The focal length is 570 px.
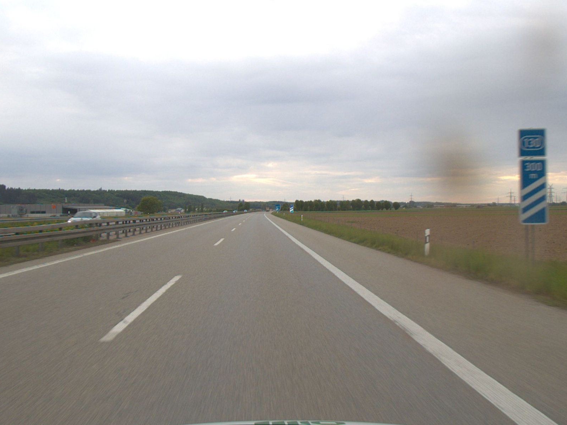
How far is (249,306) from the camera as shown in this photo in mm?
9202

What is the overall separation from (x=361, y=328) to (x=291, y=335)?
112 cm

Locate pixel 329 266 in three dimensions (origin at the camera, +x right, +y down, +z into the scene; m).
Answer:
(1.25, 1.42, 15.69)

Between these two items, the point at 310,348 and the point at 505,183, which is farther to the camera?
the point at 505,183

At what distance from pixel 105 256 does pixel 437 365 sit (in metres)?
14.5

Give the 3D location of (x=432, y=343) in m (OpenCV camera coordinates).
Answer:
(1.75, 1.47, 6.77)

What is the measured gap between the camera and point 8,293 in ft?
33.0

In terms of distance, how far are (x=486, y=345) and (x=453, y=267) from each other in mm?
9051

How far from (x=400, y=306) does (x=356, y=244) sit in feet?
56.7

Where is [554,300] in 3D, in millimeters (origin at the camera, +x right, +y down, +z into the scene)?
(4677, 1455, 10002)

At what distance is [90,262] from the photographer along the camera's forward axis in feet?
52.7

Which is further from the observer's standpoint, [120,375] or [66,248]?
[66,248]

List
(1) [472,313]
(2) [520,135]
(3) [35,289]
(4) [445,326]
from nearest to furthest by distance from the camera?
(4) [445,326] < (1) [472,313] < (3) [35,289] < (2) [520,135]

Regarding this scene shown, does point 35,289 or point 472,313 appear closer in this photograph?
point 472,313

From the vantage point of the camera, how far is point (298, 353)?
6153 millimetres

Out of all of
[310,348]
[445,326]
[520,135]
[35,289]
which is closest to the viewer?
[310,348]

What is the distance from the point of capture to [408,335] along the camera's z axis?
23.3 feet

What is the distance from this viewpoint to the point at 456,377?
5.37 metres

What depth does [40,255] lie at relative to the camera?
17.8 m

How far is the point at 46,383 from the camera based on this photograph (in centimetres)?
495

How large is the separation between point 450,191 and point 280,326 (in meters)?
8.10

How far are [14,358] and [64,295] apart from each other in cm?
438

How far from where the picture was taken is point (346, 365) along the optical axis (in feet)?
18.8
